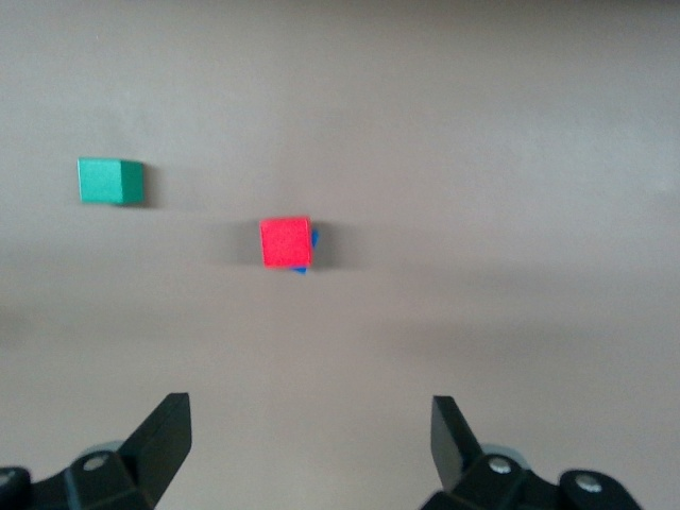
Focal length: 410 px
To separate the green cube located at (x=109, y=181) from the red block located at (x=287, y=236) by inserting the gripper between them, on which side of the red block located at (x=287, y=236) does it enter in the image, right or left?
Left.

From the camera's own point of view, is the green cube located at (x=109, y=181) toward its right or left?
Left.

